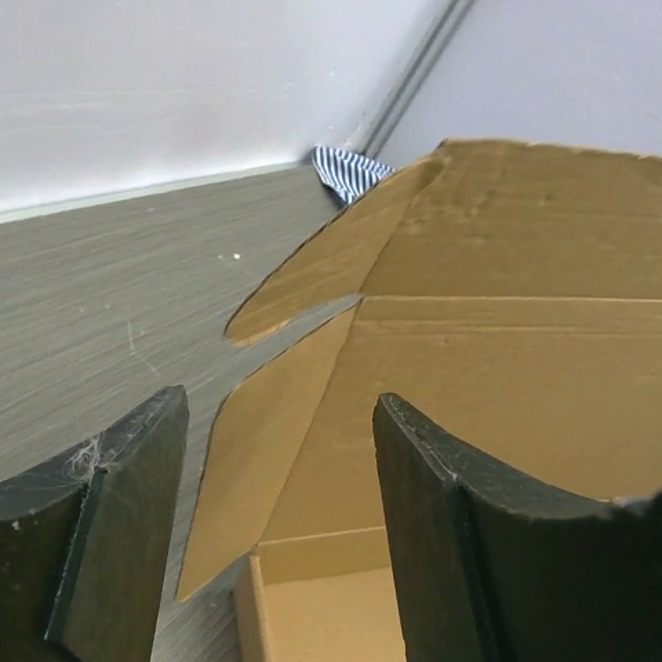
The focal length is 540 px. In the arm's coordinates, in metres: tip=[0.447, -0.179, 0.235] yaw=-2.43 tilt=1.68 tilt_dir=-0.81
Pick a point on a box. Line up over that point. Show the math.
Box: pixel (538, 283)
Where the gripper would land: (118, 631)
Offset right in the picture ~ 0.078 m
Offset up in the picture ~ 0.045 m
Picture right, in the arm's axes = (cos(yaw), sin(yaw)) = (cos(-2.43), sin(-2.43)) = (-0.757, -0.653)
Picture up, in the arm's axes = (-sin(yaw), cos(yaw)) = (0.653, -0.757)
Move = offset right * picture right + offset up * picture up = 0.078 * (-0.757, -0.653) + 0.045 * (0.653, -0.757) = (-0.030, -0.085) m
New position = tip + move = (0.447, -0.179) + (-0.030, -0.085) = (0.417, -0.264) m
Distance to move = sqrt((-0.030)**2 + (-0.085)**2) = 0.090 m
Lined up before moving (within 0.02 m)? 0.090 >= 0.02, so no
